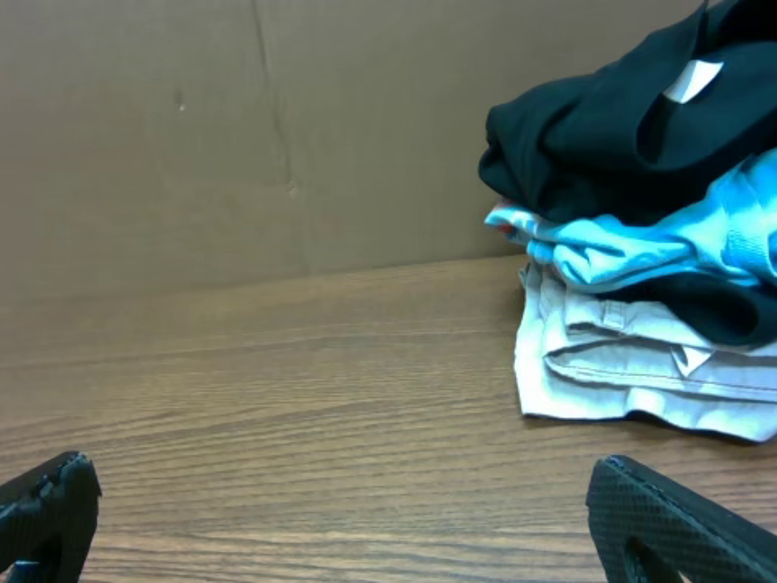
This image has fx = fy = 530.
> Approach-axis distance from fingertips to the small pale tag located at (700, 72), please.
25.7 centimetres.
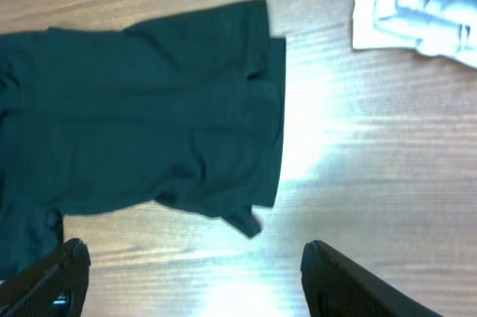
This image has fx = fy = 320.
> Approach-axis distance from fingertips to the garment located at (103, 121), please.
36.8 centimetres.
